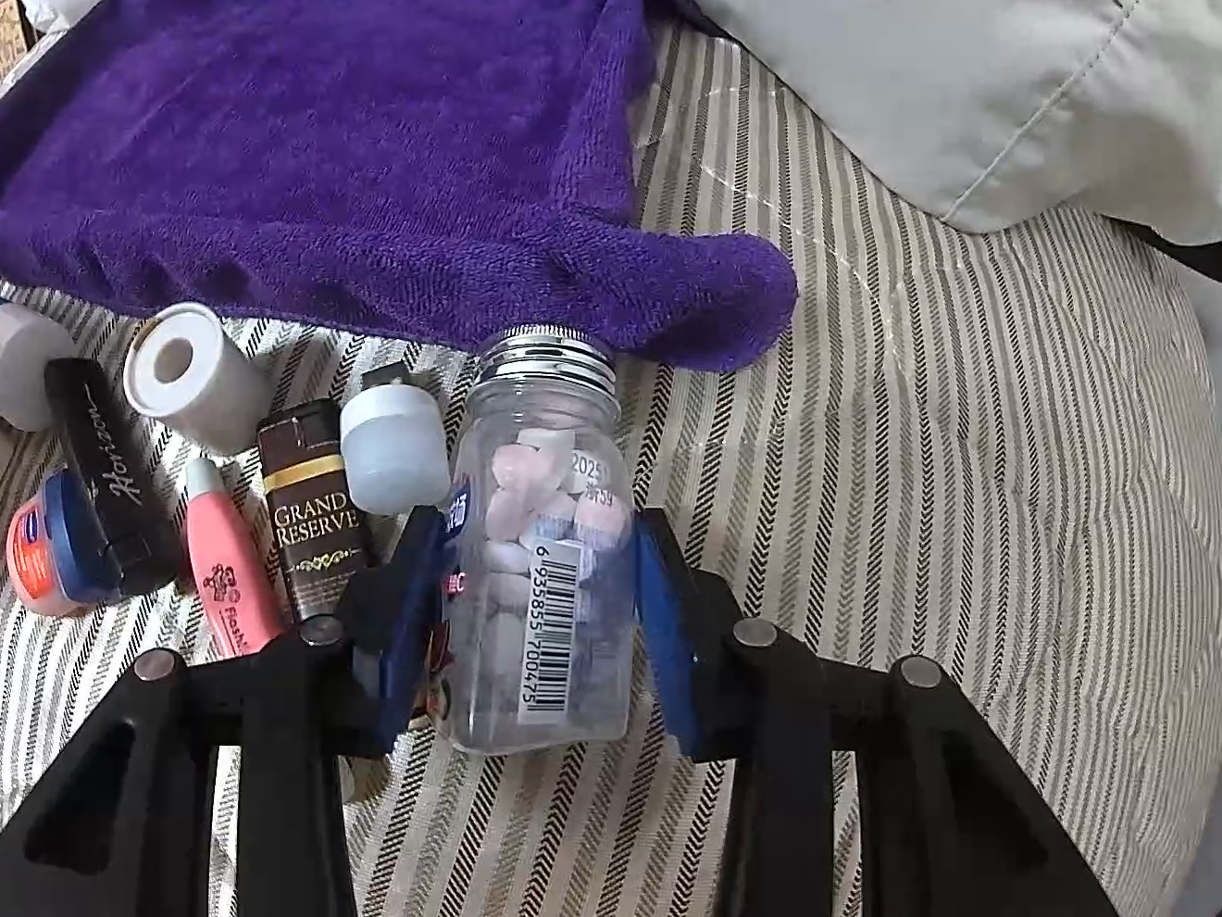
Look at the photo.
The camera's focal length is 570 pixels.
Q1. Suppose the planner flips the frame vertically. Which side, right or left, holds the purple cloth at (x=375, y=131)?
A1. left

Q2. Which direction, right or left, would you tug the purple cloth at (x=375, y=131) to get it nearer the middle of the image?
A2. right

